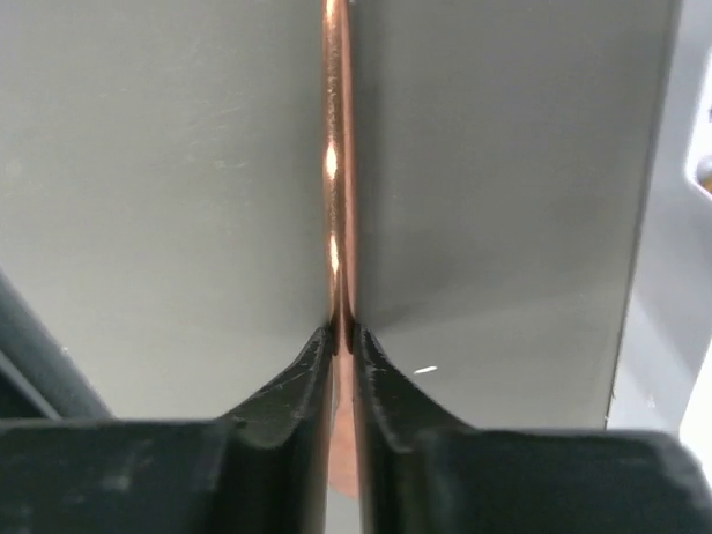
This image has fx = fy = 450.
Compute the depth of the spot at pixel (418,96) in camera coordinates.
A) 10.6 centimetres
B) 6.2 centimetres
A) 10.6 centimetres
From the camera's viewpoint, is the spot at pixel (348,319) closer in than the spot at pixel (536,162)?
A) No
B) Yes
A) No
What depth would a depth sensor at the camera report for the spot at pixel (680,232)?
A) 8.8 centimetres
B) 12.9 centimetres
B) 12.9 centimetres
